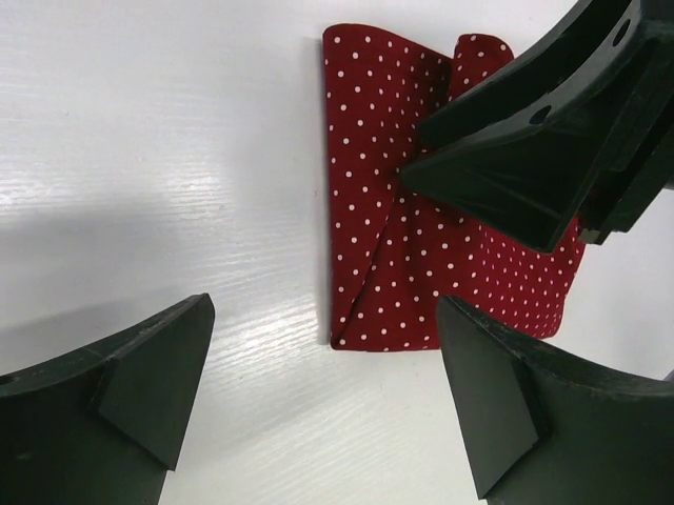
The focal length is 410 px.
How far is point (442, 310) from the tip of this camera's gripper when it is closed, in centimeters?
4.3

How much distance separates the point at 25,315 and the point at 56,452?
112mm

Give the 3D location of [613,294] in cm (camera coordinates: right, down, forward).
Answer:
(32.1, 4.2, 47.9)

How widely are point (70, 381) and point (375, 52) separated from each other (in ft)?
0.710

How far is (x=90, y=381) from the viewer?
0.260ft

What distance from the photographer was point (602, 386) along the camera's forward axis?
0.066 meters

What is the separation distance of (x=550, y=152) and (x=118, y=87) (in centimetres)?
17.7

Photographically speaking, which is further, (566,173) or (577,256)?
(577,256)

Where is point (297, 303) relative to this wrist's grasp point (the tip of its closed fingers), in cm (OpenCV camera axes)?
(-1.7, 0.8, 7.6)

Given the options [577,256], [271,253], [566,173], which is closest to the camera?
[566,173]

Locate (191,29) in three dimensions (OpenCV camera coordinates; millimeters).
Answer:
(-69, -105, 188)

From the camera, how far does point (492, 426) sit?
9.9 centimetres

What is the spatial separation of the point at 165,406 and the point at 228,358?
9.2 centimetres

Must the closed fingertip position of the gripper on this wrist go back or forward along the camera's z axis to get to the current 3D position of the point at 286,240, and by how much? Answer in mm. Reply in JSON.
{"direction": "forward", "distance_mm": 71}

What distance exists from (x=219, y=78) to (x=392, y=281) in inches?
5.56

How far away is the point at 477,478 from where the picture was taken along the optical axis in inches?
4.37

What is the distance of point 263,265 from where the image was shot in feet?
0.699

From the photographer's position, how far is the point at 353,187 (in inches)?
9.05

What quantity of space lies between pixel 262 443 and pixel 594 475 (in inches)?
7.23

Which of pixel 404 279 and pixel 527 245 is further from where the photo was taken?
pixel 404 279

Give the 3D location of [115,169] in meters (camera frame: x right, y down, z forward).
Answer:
(-0.094, -0.037, 0.172)

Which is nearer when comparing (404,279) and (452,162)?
(452,162)

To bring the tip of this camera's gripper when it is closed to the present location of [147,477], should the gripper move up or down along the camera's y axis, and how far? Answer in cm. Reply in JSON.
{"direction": "down", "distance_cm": 3.8}

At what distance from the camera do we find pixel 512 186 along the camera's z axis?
0.585ft

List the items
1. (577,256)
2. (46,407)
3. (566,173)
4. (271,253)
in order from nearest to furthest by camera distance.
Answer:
(46,407)
(566,173)
(271,253)
(577,256)

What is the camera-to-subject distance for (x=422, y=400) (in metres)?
0.289

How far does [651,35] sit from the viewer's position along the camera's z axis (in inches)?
4.26
